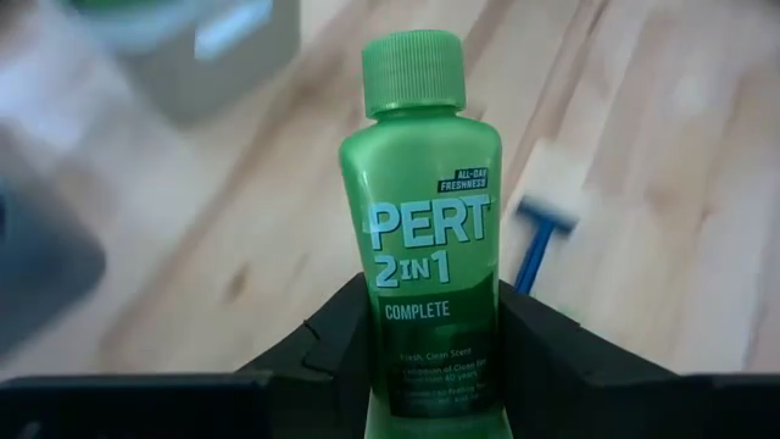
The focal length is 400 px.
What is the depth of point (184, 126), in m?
0.28
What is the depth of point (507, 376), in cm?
8.6
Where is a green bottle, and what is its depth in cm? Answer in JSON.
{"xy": [421, 160], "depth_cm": 8.6}
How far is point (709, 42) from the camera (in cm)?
35.8
